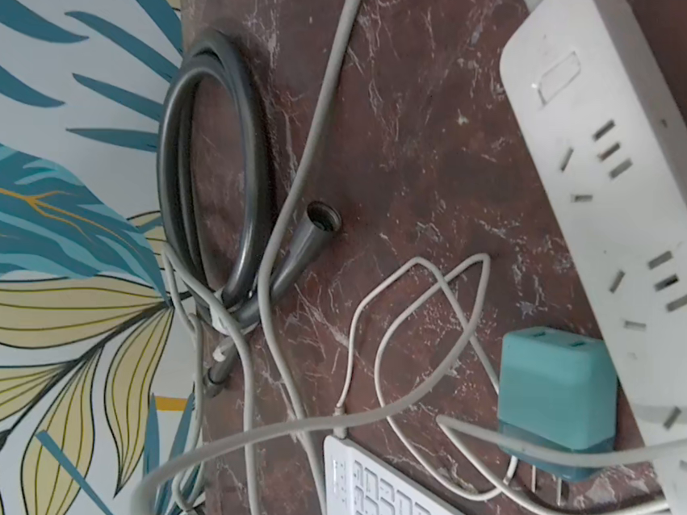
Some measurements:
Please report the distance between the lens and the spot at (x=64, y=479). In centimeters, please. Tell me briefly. The z-distance from the camera to the spot at (x=64, y=479) is 65.6 cm.
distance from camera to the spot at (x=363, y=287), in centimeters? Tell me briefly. Along the camera's viewing axis, the spot at (x=363, y=287) is 33.0 cm out.
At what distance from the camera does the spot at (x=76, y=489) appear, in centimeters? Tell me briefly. The spot at (x=76, y=489) lies at roughly 66.4 cm from the camera.
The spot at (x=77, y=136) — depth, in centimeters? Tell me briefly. Along the camera's viewing axis, the spot at (x=77, y=136) is 60.7 cm out.
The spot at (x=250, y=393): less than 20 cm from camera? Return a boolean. false
